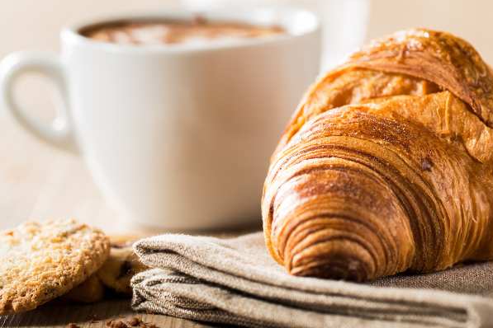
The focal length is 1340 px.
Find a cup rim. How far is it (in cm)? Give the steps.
Pixel: (239, 14)
Endpoints: (61, 36), (319, 21)
Apparent span = sqrt((319 - 61)**2 + (36 - 21)**2) = 258 px
Real span ~ 9.0 cm
Depth = focal length * real span / apparent span = 1340 * 9.0 / 258 = 46.7 cm
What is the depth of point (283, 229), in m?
0.335
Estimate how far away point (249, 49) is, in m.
0.423
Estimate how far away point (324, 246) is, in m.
0.325
